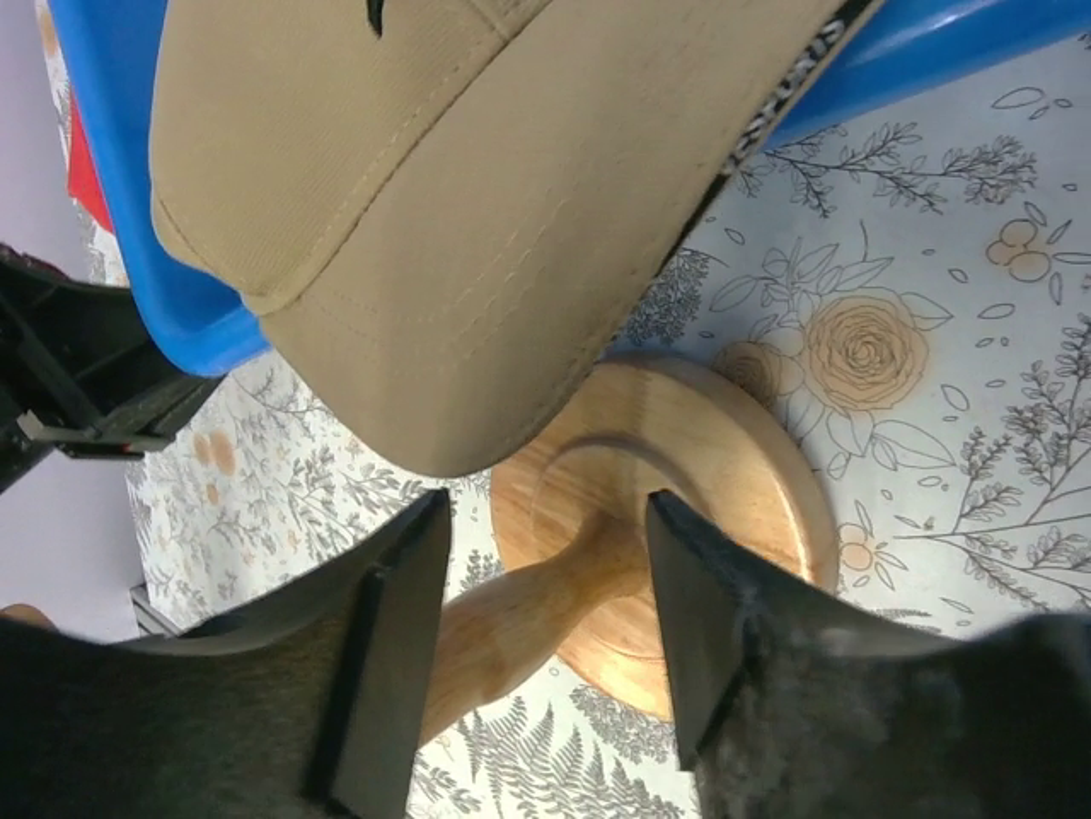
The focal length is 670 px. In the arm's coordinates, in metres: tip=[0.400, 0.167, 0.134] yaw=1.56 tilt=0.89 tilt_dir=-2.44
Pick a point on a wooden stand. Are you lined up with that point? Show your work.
Wooden stand: at (757, 483)
Going straight down, the gripper lands at: (768, 402)
Gap right in the picture ≈ 0.005 m
Gap up in the picture ≈ -0.025 m
Picture right, in the arm's axes = (cos(yaw), sin(yaw)) = (cos(1.56), sin(1.56)) = (0.011, 1.000)
Picture up, in the arm's axes = (-sin(yaw), cos(yaw)) = (-1.000, 0.011)
Move = gap right · picture right + gap up · picture up = 0.005 · (0.011, 1.000) + (-0.025) · (-1.000, 0.011) = (0.025, 0.005) m
Goal = tip + move = (0.400, 0.167) + (0.025, 0.005) = (0.425, 0.172) m
Length of the move = √(0.025² + 0.005²) = 0.025 m
Lined up (within 0.02 m)? 0.025 ≥ 0.02, so no
